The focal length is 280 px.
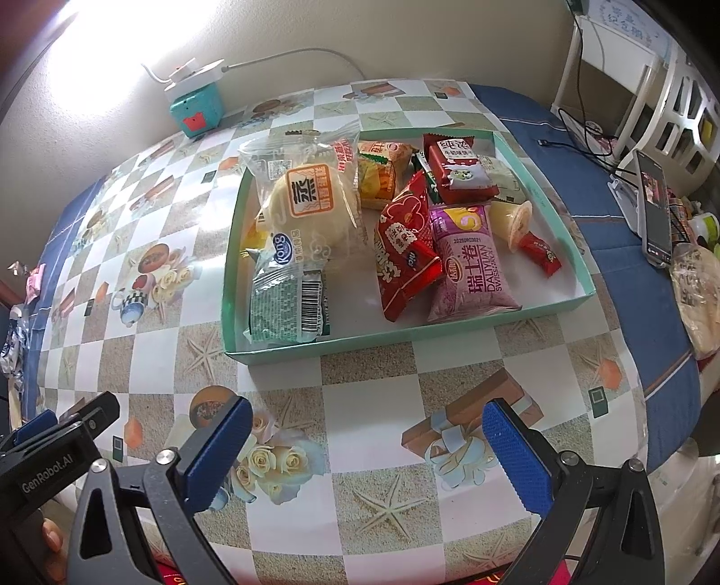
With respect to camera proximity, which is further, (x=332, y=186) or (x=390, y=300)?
(x=390, y=300)

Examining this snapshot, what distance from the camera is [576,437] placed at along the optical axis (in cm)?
15.1

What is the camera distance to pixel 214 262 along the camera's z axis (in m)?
0.233

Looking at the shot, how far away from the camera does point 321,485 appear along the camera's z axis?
0.513ft

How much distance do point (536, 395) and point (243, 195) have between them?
0.308 m

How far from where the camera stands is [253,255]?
0.189 metres

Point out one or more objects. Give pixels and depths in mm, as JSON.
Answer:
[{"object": "green tray", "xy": [316, 347], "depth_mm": 171}]

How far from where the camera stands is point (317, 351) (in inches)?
7.06

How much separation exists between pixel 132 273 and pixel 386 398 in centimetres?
31.6

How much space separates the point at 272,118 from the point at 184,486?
0.477 m

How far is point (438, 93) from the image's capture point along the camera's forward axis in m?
0.348

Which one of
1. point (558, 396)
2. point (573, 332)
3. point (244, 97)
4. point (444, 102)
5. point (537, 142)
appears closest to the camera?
point (558, 396)

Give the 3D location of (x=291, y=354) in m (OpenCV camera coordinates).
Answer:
(-0.048, 0.025, 0.178)

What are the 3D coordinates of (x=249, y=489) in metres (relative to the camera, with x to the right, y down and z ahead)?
(-0.081, 0.121, 0.155)

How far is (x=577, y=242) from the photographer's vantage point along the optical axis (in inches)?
8.76

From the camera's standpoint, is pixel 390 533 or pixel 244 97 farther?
pixel 244 97

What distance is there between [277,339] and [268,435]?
0.224 ft

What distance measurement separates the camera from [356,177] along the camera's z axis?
16.1 centimetres
